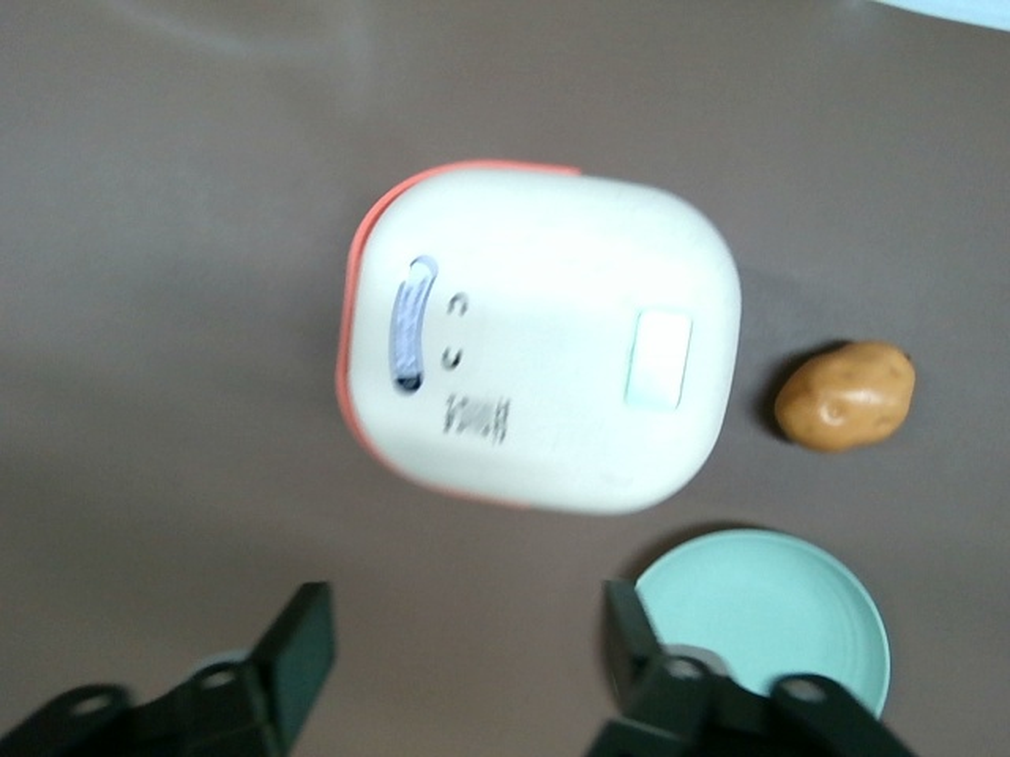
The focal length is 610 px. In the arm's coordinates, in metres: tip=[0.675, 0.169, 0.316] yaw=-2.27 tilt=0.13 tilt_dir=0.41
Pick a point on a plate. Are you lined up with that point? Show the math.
Plate: pixel (759, 598)
Where the gripper would land: (526, 468)
Offset right in the picture ≈ 0.158 m
Offset up in the picture ≈ -0.138 m
Picture right, in the arm's axes = (cos(yaw), sin(yaw)) = (cos(-2.27), sin(-2.27)) = (-0.644, -0.765)
Picture up, in the arm's axes = (-sin(yaw), cos(yaw)) = (0.765, -0.644)
Move = offset right × picture right + offset up × picture up = 0.158 × (-0.644, -0.765) + (-0.138) × (0.765, -0.644) = (-0.207, -0.032) m
Goal = tip + move = (0.675, 0.169) + (-0.207, -0.032) = (0.468, 0.137) m
Length of the move = √((-0.207)² + (-0.032)²) = 0.209 m
Lined up (within 0.02 m)? 0.209 ≥ 0.02, so no
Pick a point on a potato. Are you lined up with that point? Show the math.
Potato: pixel (846, 398)
Where the gripper would land: (526, 468)
Offset right in the picture ≈ 0.198 m
Offset up in the picture ≈ 0.019 m
Picture right, in the arm's axes = (cos(yaw), sin(yaw)) = (cos(-2.27), sin(-2.27)) = (-0.644, -0.765)
Picture up, in the arm's axes = (-sin(yaw), cos(yaw)) = (0.765, -0.644)
Move = offset right × picture right + offset up × picture up = 0.198 × (-0.644, -0.765) + 0.019 × (0.765, -0.644) = (-0.113, -0.164) m
Goal = tip + move = (0.675, 0.169) + (-0.113, -0.164) = (0.562, 0.005) m
Length of the move = √((-0.113)² + (-0.164)²) = 0.199 m
Lined up (within 0.02 m)? 0.199 ≥ 0.02, so no
